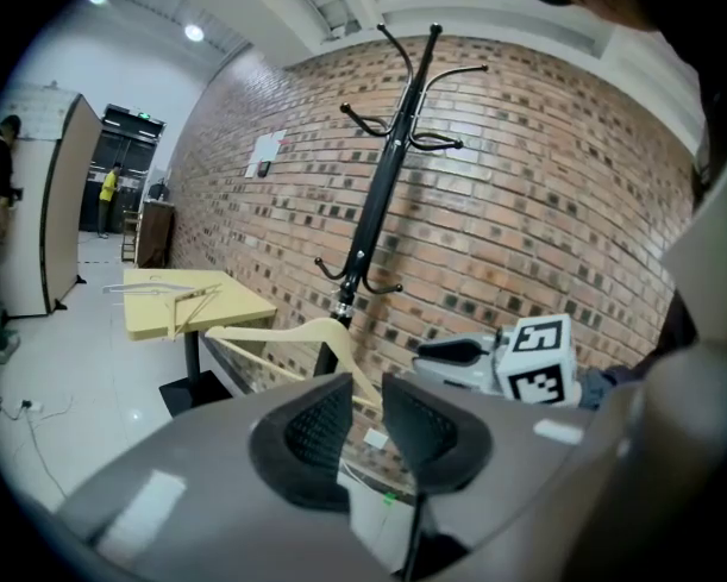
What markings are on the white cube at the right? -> The cube has black-and-white square marker patterns on its faces.
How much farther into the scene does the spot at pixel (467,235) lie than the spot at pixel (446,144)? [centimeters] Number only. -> 22.1
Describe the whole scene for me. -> This is an indoor space with a pale shiny floor, seen through a wide-angle lens from just behind a dark gripper. A black coat stand stands by the wall, next to a yellowish table with hangers on it, and another hanger is near the gripper's jaws. In the background a person in a yellow top stands near a dark doorway, and another person is partly visible at the left edge.
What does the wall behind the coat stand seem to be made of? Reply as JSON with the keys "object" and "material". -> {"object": "wall", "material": "brick"}
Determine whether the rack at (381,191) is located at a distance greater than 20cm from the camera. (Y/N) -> Y
